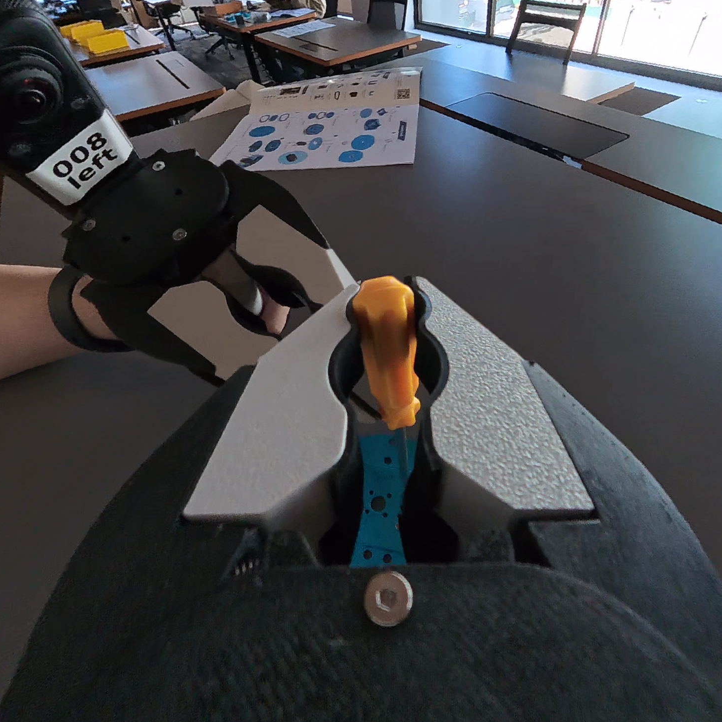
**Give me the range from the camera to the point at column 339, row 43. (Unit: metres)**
2.582m from the camera.

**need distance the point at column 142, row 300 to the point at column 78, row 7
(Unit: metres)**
Approximately 5.863m.

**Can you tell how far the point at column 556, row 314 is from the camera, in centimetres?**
It's roughly 29.2cm from the lens.

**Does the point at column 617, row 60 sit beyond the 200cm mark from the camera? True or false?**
True.

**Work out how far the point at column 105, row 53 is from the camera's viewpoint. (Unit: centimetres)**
About 297.1cm from the camera.

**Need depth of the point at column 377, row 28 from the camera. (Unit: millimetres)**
Roughly 2792mm from the viewpoint.

